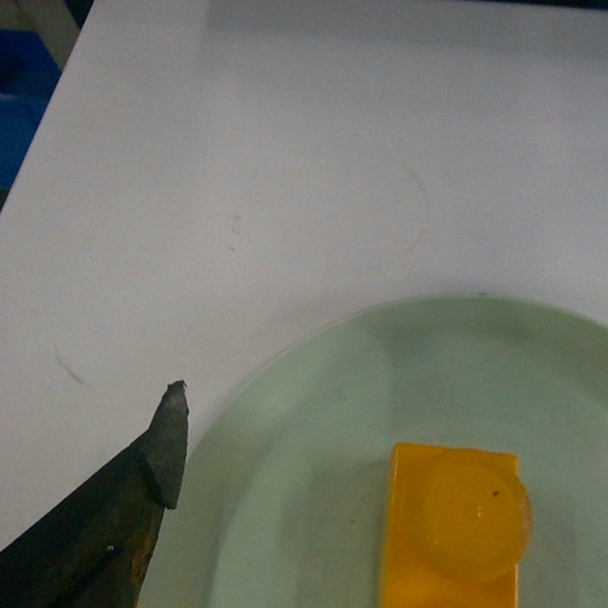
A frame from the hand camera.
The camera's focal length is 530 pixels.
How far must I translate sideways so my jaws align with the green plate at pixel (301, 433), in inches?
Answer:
1 inch left
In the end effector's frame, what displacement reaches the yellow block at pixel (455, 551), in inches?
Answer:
0 inches right, 1 inch down and 0 inches back
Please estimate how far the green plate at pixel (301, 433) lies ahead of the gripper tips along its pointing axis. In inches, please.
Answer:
~2 inches
